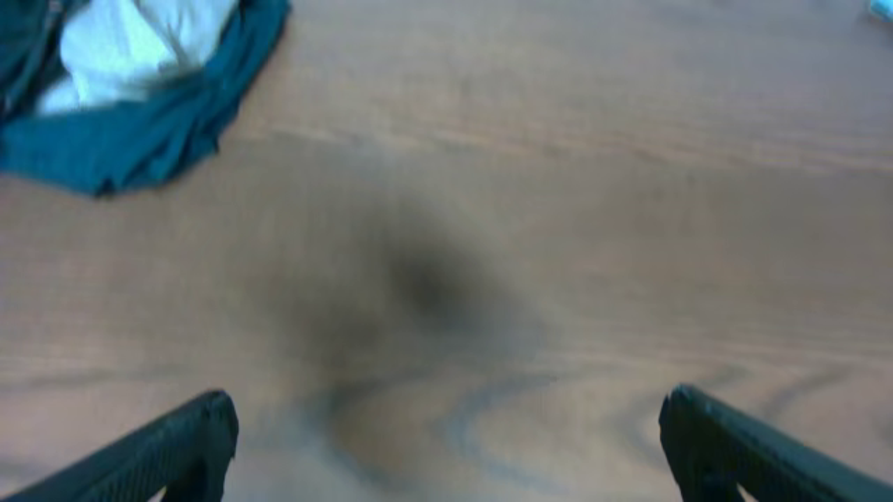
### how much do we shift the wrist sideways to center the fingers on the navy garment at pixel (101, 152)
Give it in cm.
22.7 centimeters to the left

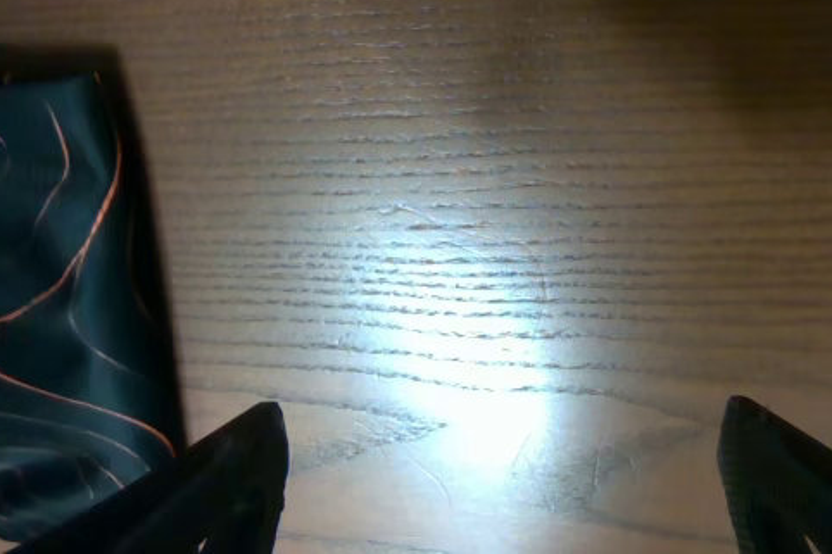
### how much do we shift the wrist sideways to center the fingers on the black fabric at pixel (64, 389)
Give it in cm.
14.7 centimeters to the left

